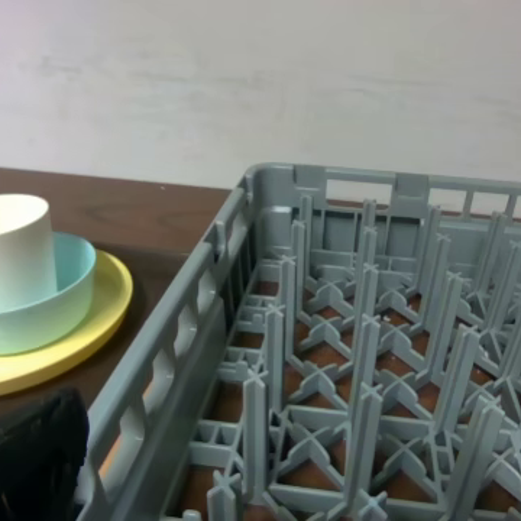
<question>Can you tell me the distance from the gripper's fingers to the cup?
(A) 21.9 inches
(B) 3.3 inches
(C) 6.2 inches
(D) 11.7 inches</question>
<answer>(D) 11.7 inches</answer>
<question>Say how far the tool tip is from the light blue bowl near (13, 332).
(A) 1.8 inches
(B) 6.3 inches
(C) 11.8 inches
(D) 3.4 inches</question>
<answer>(C) 11.8 inches</answer>
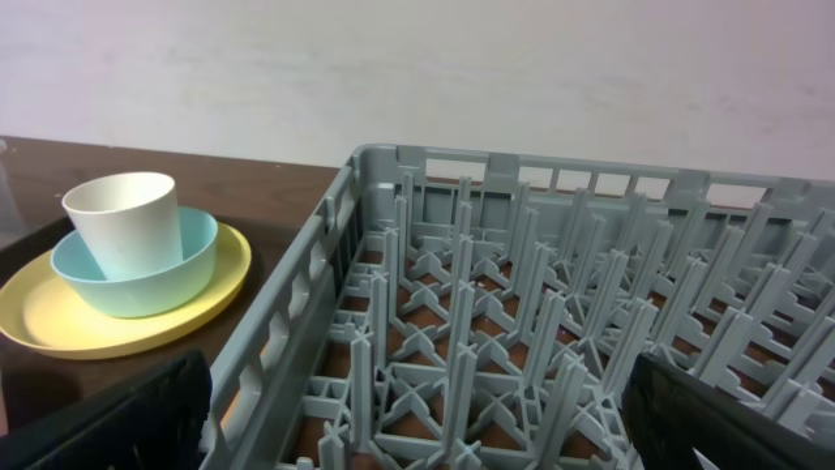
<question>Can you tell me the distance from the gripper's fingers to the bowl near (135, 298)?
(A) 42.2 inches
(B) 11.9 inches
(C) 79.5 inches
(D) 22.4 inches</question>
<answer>(B) 11.9 inches</answer>
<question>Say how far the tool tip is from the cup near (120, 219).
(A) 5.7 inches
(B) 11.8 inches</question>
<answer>(B) 11.8 inches</answer>
